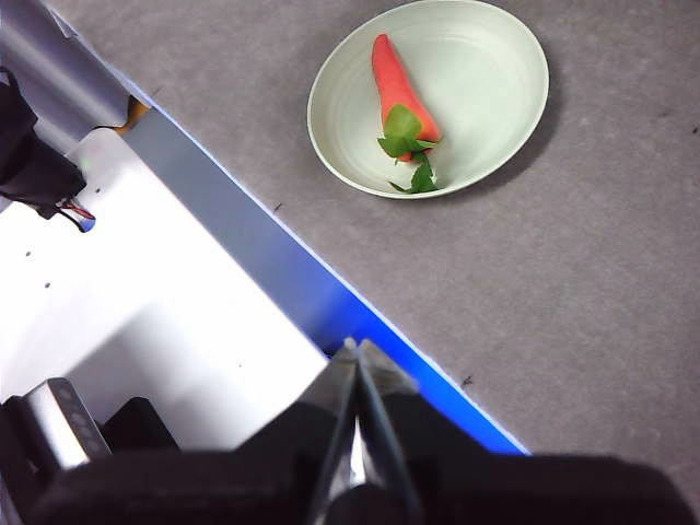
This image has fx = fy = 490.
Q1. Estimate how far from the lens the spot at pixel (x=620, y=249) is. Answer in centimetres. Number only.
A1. 34.3

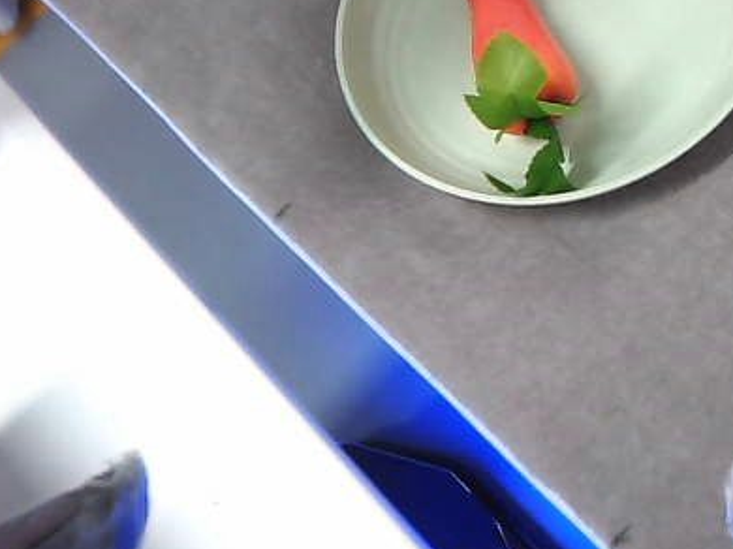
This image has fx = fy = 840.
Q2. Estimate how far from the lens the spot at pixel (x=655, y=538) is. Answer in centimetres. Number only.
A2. 30.9

